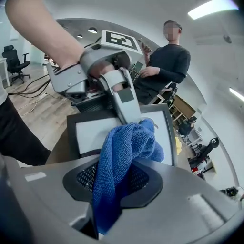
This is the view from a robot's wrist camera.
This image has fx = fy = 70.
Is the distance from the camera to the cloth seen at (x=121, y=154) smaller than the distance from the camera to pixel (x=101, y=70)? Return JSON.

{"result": true}

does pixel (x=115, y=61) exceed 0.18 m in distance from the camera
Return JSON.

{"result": false}

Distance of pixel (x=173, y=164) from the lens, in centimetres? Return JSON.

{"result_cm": 13.3}

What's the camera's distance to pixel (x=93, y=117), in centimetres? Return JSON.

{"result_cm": 12.2}

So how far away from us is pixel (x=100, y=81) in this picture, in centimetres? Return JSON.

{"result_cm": 10.6}

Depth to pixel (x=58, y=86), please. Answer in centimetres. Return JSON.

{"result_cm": 8.3}

